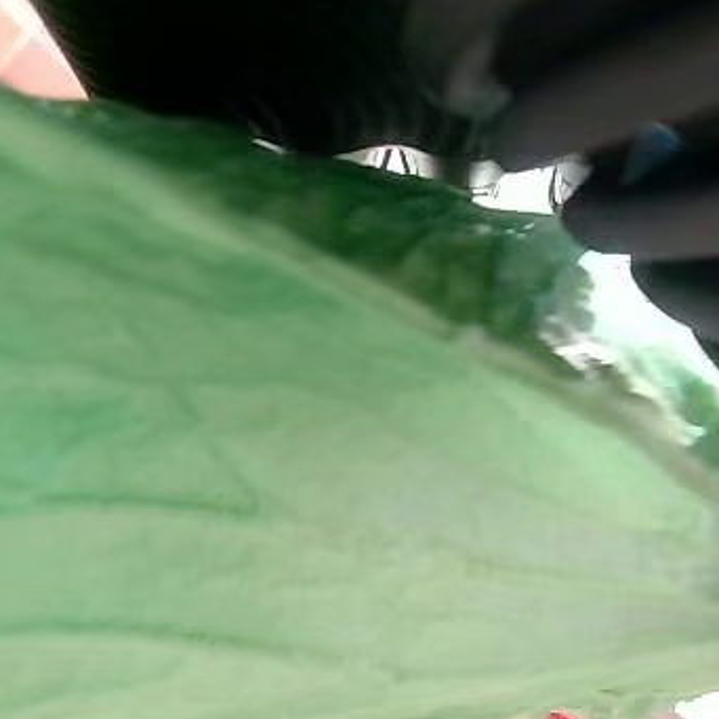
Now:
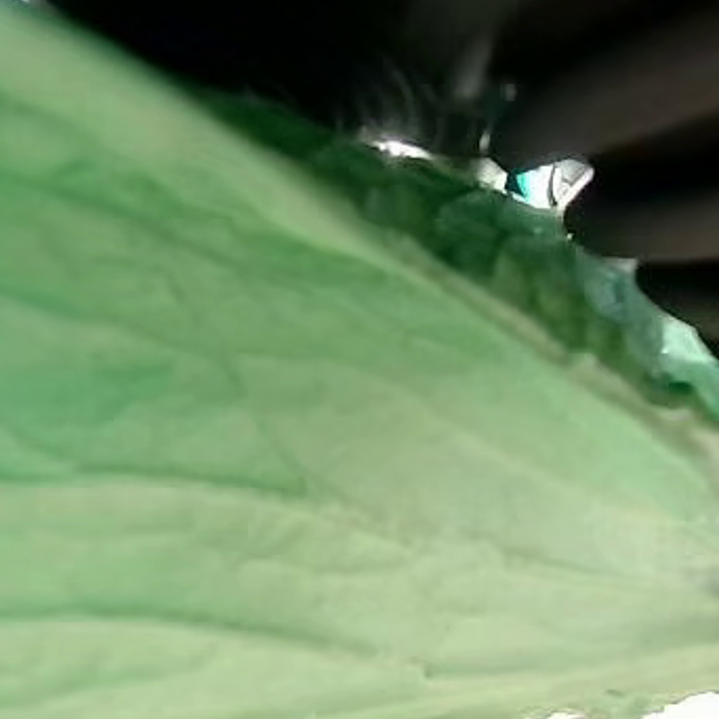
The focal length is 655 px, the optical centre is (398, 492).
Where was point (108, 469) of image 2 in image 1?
moved
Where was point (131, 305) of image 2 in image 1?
moved
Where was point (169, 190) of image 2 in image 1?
moved
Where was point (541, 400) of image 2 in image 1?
moved
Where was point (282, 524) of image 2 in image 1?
moved
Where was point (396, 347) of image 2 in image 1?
moved
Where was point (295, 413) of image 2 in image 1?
moved
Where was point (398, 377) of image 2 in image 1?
moved
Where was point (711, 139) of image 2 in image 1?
on the gripper
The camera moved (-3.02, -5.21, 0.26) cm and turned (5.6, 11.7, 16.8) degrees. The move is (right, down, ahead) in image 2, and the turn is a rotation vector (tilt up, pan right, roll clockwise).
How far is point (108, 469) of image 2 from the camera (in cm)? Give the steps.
Match in image 1: it moved, so can't triangulate
Depth ≈ 7.3 cm
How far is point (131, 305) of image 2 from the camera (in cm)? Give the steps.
Match in image 1: it moved, so can't triangulate
Depth ≈ 7.0 cm
